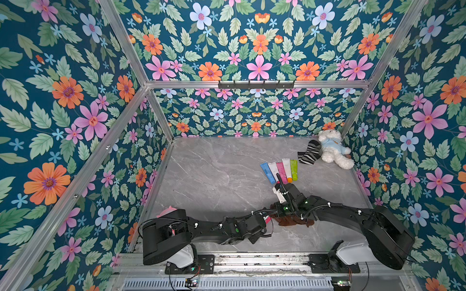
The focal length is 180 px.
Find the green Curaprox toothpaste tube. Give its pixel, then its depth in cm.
(294, 163), 108.0 cm
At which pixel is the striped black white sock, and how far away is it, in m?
(314, 151), 1.119 m
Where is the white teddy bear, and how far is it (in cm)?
(333, 151), 104.4 cm
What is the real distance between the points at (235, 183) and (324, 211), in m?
0.535
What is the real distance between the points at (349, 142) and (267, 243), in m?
0.841
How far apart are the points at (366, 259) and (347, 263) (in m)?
0.108
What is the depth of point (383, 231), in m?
0.442
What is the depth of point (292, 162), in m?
1.080
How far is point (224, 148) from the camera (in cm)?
116.5
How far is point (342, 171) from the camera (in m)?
1.044
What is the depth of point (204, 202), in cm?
93.6
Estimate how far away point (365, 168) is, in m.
1.025
